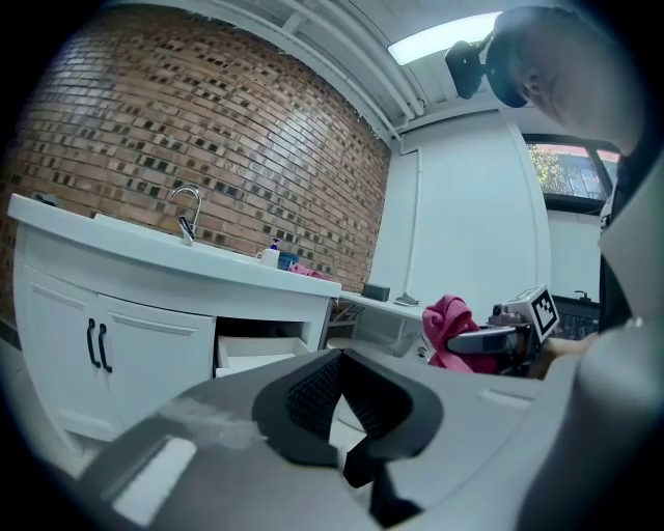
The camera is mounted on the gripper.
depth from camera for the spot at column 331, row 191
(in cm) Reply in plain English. 107.3 centimetres.
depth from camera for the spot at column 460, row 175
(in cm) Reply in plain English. 99.8 centimetres.
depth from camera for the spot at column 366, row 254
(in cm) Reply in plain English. 139.4 centimetres.
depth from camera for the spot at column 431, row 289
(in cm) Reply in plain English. 103.8 centimetres.
